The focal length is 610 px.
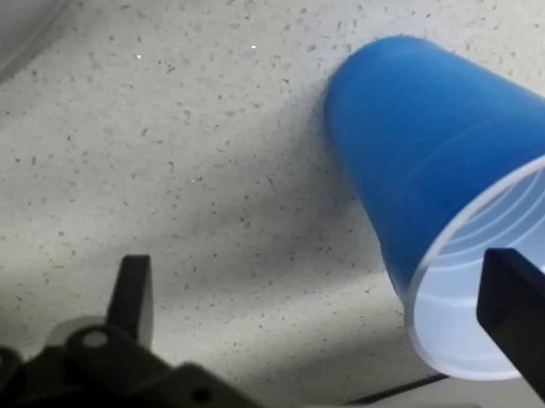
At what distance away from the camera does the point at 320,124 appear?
27.7 centimetres

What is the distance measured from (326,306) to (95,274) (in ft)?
0.428

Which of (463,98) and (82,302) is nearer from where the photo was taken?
(463,98)

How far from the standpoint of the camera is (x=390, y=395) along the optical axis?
0.405 meters

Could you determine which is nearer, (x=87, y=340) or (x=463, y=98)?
(x=87, y=340)

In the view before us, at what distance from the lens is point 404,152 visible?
198 mm

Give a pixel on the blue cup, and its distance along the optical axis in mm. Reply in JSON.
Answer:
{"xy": [422, 139], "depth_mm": 195}

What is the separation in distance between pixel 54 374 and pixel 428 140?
0.429ft

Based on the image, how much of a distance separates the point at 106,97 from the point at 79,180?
4.1 cm

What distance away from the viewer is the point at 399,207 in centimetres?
18.8

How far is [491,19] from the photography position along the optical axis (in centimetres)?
27.1

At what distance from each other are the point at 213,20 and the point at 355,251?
0.483 ft

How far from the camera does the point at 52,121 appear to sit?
0.791ft

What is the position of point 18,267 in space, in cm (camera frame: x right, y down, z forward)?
(-11.9, 3.0, 27.6)

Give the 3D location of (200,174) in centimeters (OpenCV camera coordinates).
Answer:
(-3.3, -1.3, 27.5)

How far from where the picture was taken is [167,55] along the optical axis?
0.786 ft

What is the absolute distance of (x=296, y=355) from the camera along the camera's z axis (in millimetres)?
363
